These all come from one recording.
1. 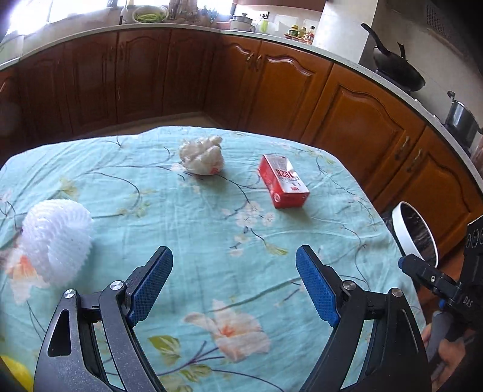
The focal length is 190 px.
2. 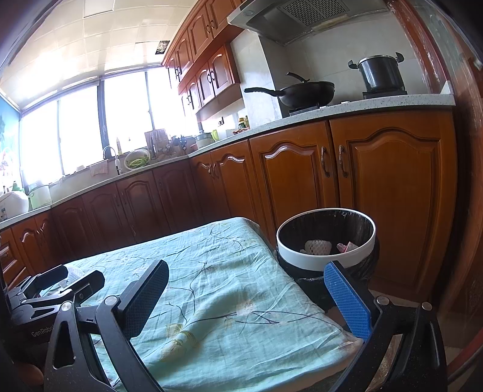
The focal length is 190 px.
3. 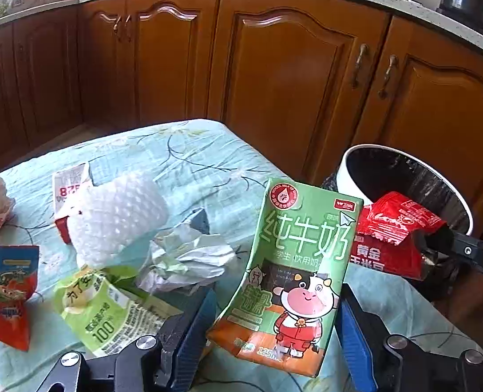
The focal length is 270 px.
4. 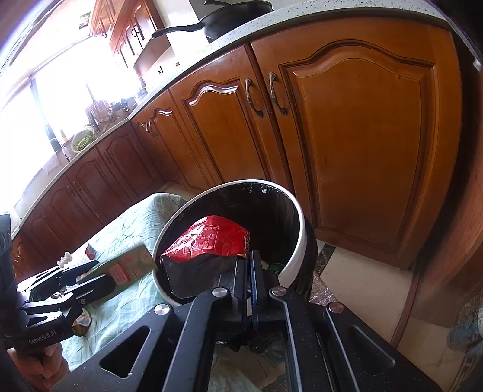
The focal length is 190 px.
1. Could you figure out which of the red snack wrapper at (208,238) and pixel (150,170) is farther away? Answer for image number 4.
pixel (150,170)
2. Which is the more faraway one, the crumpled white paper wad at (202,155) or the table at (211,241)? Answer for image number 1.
the crumpled white paper wad
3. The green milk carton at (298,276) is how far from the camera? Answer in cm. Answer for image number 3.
about 10.5 cm
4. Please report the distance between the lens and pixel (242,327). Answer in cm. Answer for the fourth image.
about 6.8 cm
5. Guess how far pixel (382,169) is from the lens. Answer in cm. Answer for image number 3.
about 37.8 cm
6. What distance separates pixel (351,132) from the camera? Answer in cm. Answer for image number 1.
about 60.4 cm
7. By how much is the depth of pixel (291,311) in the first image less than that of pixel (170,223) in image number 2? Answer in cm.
141.2 cm
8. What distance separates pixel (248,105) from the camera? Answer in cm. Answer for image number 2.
about 124.4 cm
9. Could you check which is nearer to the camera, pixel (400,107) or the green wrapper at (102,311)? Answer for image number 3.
the green wrapper at (102,311)
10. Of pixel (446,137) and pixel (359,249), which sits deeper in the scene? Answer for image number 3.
pixel (446,137)
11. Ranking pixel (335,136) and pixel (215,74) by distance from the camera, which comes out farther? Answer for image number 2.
pixel (215,74)
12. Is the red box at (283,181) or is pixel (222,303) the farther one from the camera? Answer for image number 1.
the red box at (283,181)
